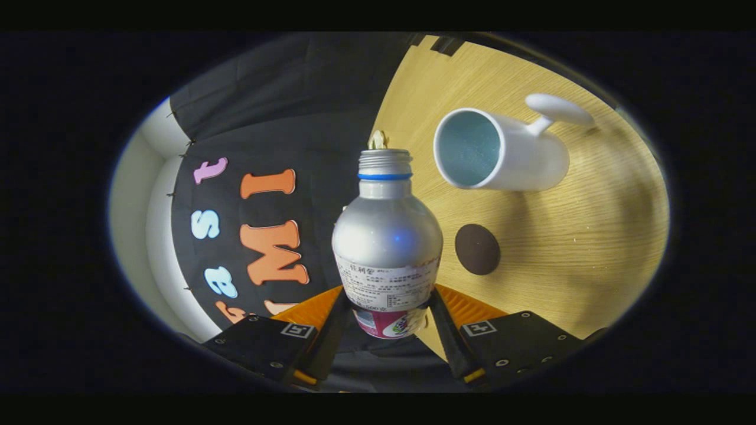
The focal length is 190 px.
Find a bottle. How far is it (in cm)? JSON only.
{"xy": [387, 242], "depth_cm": 8.8}
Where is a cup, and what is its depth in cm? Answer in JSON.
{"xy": [502, 166], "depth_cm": 8.0}
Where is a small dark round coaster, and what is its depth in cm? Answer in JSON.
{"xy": [476, 245], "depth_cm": 21.4}
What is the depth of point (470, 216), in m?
0.219
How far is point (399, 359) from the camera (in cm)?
65.7
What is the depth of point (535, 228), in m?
0.129
